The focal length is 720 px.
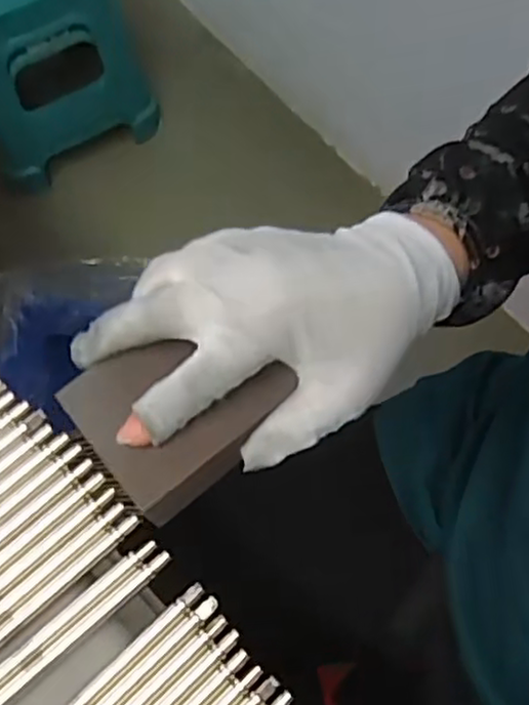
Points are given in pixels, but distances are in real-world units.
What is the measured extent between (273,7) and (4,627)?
1.439 metres

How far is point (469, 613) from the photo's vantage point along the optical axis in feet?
1.174

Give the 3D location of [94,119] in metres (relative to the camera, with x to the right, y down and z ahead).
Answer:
(-0.275, -0.368, 1.245)

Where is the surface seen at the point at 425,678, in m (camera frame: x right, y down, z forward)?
(0.100, 0.203, 0.415)

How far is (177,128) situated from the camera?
152.6 cm

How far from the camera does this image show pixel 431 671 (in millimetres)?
417

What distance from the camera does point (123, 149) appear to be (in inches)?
59.87

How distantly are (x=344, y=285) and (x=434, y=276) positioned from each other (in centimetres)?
4.5

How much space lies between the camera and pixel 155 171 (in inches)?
63.48

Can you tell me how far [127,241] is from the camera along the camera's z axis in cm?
175.9

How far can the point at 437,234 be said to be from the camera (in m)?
0.317

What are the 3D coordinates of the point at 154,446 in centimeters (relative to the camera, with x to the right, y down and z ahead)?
(-4.4, 4.0, 28.8)

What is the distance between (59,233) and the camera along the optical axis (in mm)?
1667

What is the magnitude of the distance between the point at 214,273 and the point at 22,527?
0.436 feet

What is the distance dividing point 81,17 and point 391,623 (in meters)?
0.995

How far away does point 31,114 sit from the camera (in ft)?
3.827
